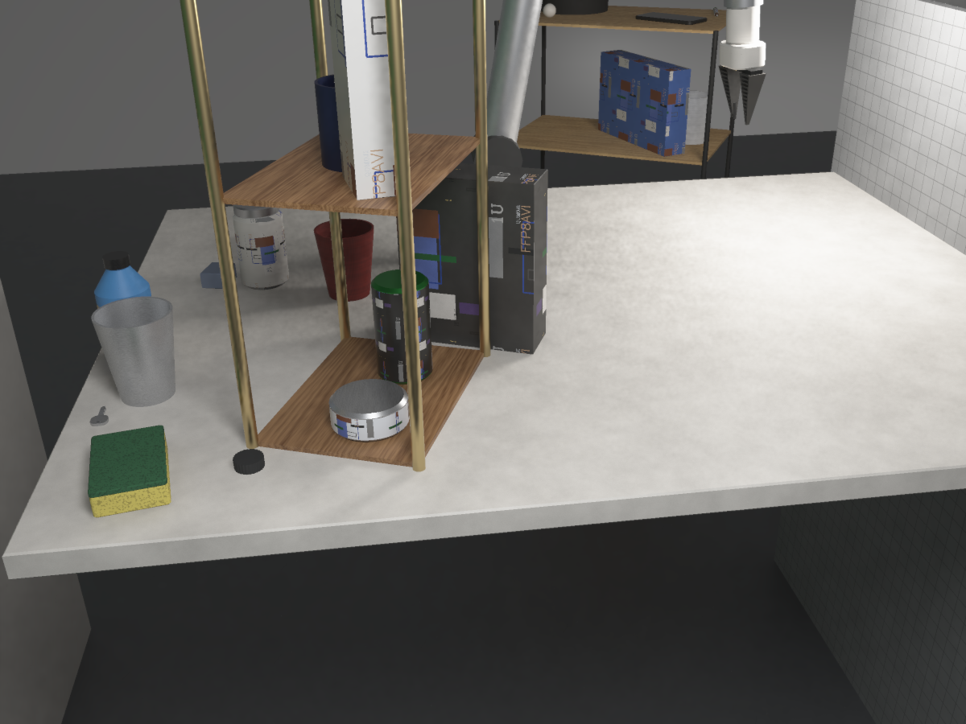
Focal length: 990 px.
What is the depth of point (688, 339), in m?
1.267
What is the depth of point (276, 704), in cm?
198.1
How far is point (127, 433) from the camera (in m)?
1.028
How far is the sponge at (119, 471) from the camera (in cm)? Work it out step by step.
Physical size ≈ 7.5 cm
Opposite edges: (88, 477), (168, 464)
Size in pixels = sqrt((168 - 88)^2 + (477 - 464)^2) = 81 px
Distance = focal length * physical size / size in pixels = 990 * 7.5 / 81 = 91.7 cm
